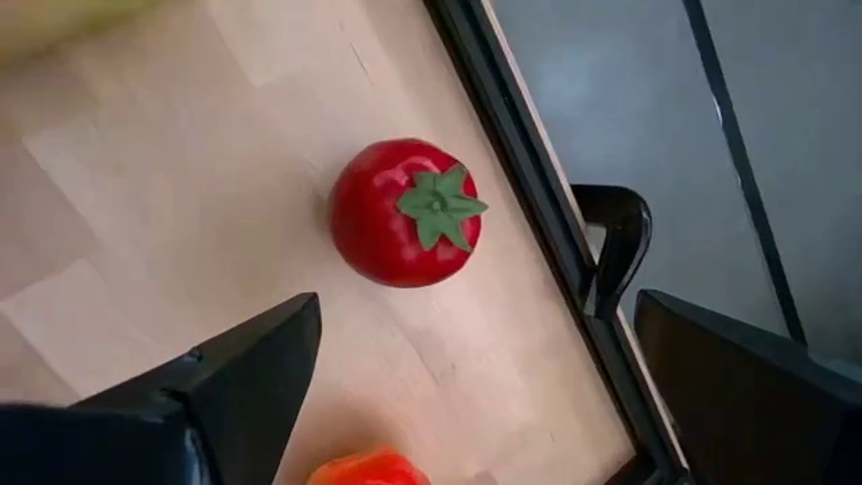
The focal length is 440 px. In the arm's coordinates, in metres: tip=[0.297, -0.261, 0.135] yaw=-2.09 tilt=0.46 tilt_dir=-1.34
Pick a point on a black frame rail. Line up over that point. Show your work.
Black frame rail: pixel (540, 202)
Going straight down, the gripper lands at: (387, 274)
Offset right in the image ~ 0.102 m
Offset up in the image ~ 0.034 m
Image right, in the arm's axes = (cos(yaw), sin(yaw)) = (cos(-2.09), sin(-2.09)) = (-0.496, -0.868)
Image up, in the arm's axes = (-sin(yaw), cos(yaw)) = (0.868, -0.496)
Move = offset right * image right + offset up * image up = 0.102 * (-0.496, -0.868) + 0.034 * (0.868, -0.496) = (-0.021, -0.105) m
Goal = tip + move = (0.297, -0.261) + (-0.021, -0.105) = (0.276, -0.366) m
Distance to move = sqrt((-0.021)**2 + (-0.105)**2) = 0.107 m
Lined up before moving (within 0.02 m)? 0.107 >= 0.02, so no
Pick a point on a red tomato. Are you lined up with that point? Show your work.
Red tomato: pixel (402, 213)
Going straight down, the gripper lands at: (387, 274)
Offset right in the image ~ 0.003 m
Offset up in the image ~ 0.026 m
Image right, in the arm's axes = (cos(yaw), sin(yaw)) = (cos(-2.09), sin(-2.09)) = (-0.496, -0.868)
Image up, in the arm's axes = (-sin(yaw), cos(yaw)) = (0.868, -0.496)
Move = offset right * image right + offset up * image up = 0.003 * (-0.496, -0.868) + 0.026 * (0.868, -0.496) = (0.021, -0.015) m
Goal = tip + move = (0.297, -0.261) + (0.021, -0.015) = (0.318, -0.276) m
Distance to move = sqrt(0.021**2 + (-0.015)**2) = 0.026 m
Lined up (within 0.02 m)? 0.026 >= 0.02, so no
